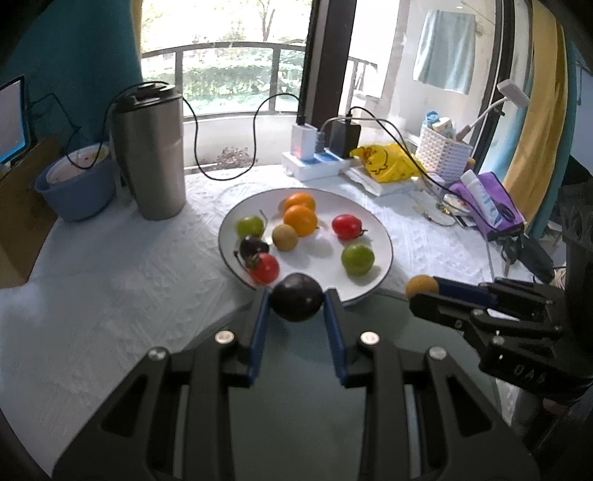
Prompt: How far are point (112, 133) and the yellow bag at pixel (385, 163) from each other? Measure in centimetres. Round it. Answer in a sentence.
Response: Taking depth into account, point (112, 133) and the yellow bag at pixel (385, 163) are 39 centimetres apart.

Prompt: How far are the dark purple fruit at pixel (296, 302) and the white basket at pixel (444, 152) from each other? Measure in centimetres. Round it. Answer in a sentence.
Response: Taking depth into account, the dark purple fruit at pixel (296, 302) and the white basket at pixel (444, 152) are 44 centimetres apart.

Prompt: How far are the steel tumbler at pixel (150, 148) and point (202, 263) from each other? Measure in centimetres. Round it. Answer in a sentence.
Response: Taking depth into account, the steel tumbler at pixel (150, 148) and point (202, 263) are 14 centimetres apart.

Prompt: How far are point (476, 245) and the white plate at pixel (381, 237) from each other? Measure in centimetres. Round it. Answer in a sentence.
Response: Taking depth into account, point (476, 245) and the white plate at pixel (381, 237) are 21 centimetres apart.

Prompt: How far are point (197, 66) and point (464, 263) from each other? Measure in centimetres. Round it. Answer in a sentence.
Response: Taking depth into account, point (197, 66) and point (464, 263) are 189 centimetres apart.

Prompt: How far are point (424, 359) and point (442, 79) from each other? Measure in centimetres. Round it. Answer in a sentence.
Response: Taking depth into account, point (424, 359) and point (442, 79) are 177 centimetres apart.

